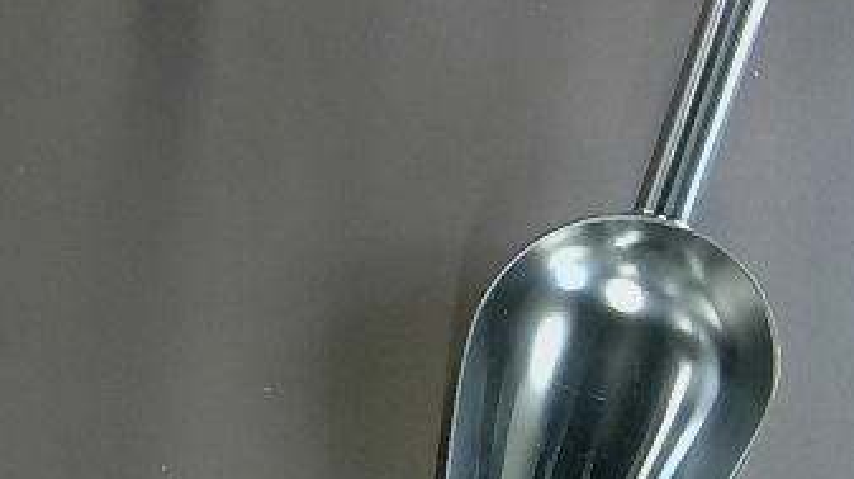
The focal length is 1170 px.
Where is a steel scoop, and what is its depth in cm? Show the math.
Position in the image: (619, 363)
Edges: (542, 237), (775, 354)
Span in pixels = √((775 − 542)² + (354 − 237)²) = 261 px
Physical span ≈ 8.1 cm
Depth = focal length × physical span ÷ span in pixels = 1170 × 8.1 ÷ 261 = 36.3 cm
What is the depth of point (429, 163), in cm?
40.7
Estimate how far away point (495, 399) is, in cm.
38.0
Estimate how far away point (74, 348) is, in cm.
39.8
